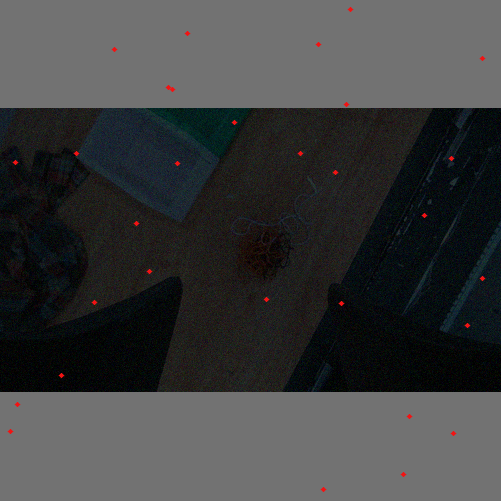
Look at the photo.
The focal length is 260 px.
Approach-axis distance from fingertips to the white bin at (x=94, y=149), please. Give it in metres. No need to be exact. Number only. 0.29
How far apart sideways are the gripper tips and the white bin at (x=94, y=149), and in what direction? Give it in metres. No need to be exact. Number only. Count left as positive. +0.26
